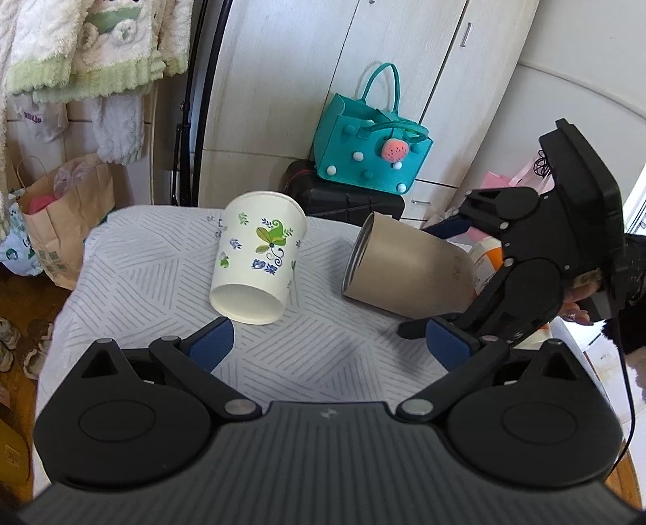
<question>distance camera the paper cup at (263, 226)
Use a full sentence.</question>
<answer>Measured from the camera, the paper cup at (263, 226) is 204 millimetres away.</answer>
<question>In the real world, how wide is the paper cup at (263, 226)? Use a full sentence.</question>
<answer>To grasp the paper cup at (263, 226), the gripper must open about 54 millimetres.</answer>
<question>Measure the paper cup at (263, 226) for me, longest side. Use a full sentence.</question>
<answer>Lengthwise, the paper cup at (263, 226) comes in at around 99 millimetres.</answer>
